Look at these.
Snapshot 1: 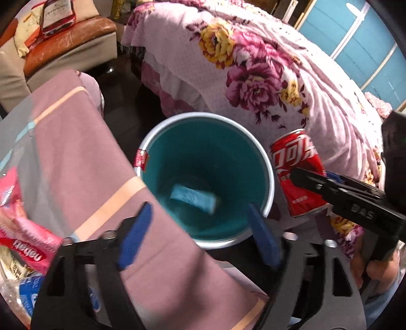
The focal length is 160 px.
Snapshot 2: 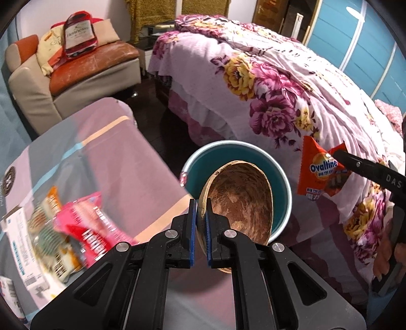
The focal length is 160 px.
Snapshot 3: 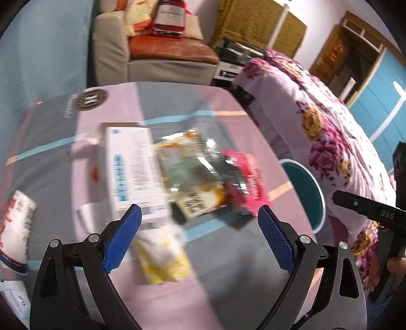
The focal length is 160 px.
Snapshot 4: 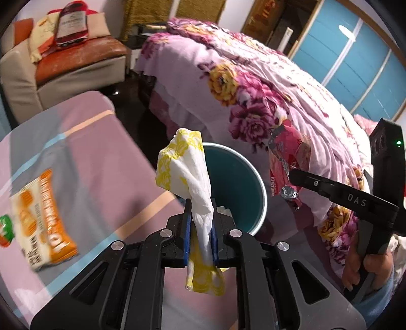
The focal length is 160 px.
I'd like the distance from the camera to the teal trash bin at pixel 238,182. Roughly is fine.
~40 centimeters
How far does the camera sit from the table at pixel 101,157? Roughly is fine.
~21 centimeters
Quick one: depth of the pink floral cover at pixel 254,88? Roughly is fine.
~35 centimeters
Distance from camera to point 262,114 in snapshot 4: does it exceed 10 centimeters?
yep
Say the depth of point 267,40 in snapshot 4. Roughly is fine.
~242 centimeters
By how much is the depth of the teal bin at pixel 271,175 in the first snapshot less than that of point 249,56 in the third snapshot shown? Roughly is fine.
97 centimeters
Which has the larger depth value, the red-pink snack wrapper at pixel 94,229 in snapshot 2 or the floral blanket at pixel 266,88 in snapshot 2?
the floral blanket
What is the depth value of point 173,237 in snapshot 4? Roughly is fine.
~8 centimeters
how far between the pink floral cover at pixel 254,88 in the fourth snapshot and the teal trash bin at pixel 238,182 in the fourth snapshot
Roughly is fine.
~25 centimeters
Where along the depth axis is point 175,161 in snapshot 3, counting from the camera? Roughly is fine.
~18 centimeters
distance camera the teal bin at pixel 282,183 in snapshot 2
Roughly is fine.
~31 centimeters
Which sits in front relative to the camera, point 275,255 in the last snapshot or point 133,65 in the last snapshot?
point 275,255 in the last snapshot
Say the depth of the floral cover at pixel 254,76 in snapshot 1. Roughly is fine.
~26 centimeters
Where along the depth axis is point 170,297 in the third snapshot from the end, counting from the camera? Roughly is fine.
~14 centimeters
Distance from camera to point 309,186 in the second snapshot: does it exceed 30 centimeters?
nope
